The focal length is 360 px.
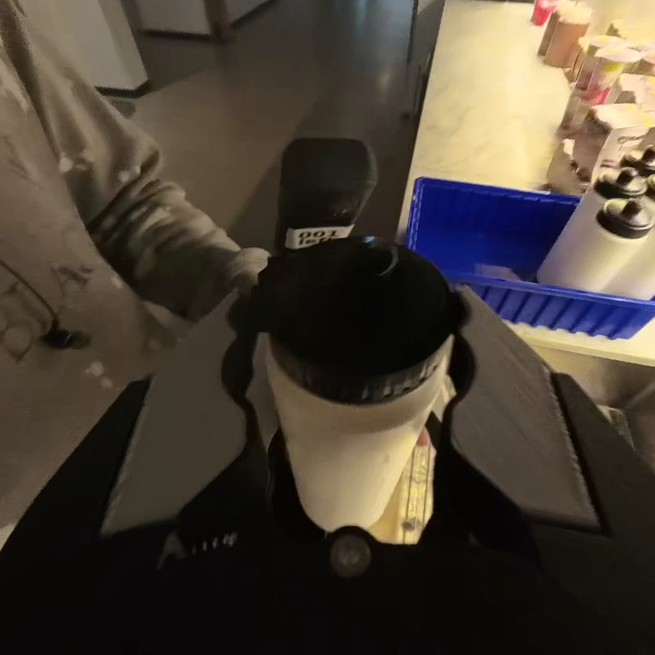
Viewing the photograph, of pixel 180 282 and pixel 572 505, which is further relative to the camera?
pixel 180 282

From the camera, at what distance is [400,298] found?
0.111 m

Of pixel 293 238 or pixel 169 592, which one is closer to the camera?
pixel 169 592

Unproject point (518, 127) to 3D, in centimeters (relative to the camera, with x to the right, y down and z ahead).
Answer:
(59.2, -61.8, 106.6)

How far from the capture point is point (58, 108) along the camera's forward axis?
0.898ft

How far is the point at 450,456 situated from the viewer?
7.0 cm

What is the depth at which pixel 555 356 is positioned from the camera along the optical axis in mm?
612

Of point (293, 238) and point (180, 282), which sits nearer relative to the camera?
point (293, 238)

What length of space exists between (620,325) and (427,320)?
62.1cm

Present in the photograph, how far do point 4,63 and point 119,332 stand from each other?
17.1cm

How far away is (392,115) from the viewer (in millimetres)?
3070

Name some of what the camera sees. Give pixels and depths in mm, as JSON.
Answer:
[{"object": "blue bin", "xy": [482, 227], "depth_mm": 743}]

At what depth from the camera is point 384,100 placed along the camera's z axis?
324.9cm

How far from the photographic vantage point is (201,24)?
4.194 m

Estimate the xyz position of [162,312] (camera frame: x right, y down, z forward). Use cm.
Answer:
(-15.2, -1.5, 35.1)

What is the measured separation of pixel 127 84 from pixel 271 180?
1.908 m

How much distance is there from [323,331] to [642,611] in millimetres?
85

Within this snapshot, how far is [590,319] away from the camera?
1.811 feet
